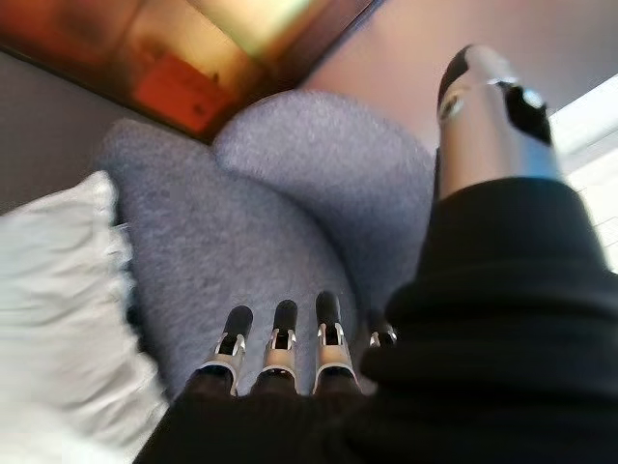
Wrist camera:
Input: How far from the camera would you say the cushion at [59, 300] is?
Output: It's 35.5 centimeters away.
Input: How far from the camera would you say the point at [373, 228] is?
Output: It's 86.7 centimeters away.
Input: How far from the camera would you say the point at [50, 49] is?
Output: It's 87.5 centimeters away.
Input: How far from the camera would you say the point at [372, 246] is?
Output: It's 86.3 centimeters away.
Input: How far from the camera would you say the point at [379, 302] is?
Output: It's 79.0 centimeters away.
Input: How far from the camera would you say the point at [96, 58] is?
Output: It's 94.2 centimeters away.
